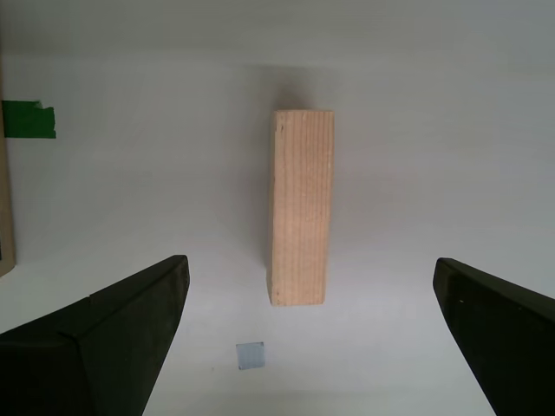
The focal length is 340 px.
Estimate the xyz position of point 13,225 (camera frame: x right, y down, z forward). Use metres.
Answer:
(-0.206, 0.011, 0.252)

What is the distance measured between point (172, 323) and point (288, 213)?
12.4 cm

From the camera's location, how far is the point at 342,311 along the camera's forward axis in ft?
0.986

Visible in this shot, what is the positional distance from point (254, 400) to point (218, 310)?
9.9cm

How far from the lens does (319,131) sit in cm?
20.0

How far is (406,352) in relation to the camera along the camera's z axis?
316 mm

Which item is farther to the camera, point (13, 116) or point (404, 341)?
point (404, 341)

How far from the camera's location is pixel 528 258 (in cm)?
30.9

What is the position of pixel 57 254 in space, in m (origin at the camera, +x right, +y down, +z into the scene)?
(-0.178, 0.034, 0.261)

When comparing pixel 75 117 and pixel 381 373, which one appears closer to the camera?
pixel 75 117

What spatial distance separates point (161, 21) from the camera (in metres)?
0.232

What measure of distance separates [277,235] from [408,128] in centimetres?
14.6

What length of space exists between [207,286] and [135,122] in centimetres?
14.1

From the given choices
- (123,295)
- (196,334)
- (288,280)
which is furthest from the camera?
(196,334)

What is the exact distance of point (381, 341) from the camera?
12.25 inches

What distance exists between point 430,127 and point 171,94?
0.672 feet

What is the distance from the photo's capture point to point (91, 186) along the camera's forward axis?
9.96 inches

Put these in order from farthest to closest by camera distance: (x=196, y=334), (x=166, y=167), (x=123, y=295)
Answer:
(x=196, y=334)
(x=166, y=167)
(x=123, y=295)

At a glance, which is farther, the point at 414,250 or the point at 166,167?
the point at 414,250

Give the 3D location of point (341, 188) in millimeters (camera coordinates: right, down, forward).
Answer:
(47, -18, 276)

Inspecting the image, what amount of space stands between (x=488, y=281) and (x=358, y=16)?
0.747ft

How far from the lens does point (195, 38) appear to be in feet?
0.778

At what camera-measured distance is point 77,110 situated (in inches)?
9.45
